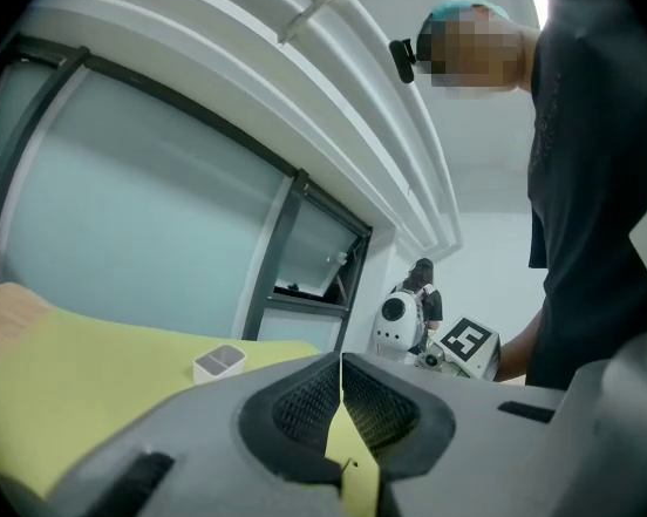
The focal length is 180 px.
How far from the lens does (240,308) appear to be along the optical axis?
104.8cm

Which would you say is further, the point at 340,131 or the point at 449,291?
the point at 449,291

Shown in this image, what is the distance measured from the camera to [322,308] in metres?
1.40

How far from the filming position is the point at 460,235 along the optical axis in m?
1.60

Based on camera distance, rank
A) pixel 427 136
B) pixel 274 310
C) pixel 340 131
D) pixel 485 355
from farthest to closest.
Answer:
pixel 274 310
pixel 340 131
pixel 427 136
pixel 485 355

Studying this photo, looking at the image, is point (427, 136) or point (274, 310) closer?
point (427, 136)

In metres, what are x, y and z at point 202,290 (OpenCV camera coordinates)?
(-0.698, 0.175, 0.910)

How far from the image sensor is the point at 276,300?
110.1 cm

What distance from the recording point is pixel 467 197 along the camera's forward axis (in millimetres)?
1955

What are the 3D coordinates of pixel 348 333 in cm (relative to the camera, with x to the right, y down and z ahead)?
(23.0, 70.6, 156.1)

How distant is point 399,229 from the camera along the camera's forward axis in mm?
1579

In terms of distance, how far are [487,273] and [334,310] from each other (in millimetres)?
1787

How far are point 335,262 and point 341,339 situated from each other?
29.93 inches

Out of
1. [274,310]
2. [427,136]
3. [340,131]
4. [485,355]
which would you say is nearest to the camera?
[485,355]

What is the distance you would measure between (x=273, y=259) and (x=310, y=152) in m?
0.67

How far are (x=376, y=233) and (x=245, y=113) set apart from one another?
56.40 inches

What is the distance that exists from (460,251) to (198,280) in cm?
259.7

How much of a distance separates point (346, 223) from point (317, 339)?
1078 millimetres

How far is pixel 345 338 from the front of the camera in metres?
1.56

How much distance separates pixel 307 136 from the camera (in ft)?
2.79

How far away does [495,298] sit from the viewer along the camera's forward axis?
139.4 centimetres

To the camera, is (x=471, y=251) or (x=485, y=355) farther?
(x=471, y=251)

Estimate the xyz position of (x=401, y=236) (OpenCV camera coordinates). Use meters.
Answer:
(0.778, -0.229, 1.662)
